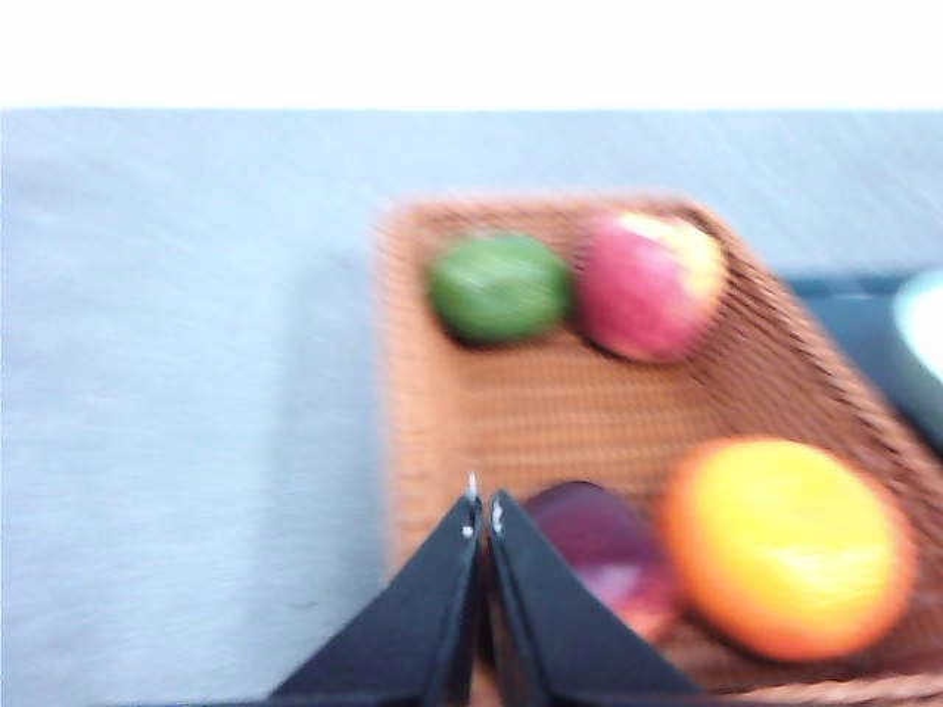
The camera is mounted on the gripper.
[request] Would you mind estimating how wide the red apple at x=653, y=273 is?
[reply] 0.071m.
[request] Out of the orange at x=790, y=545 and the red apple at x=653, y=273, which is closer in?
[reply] The orange.
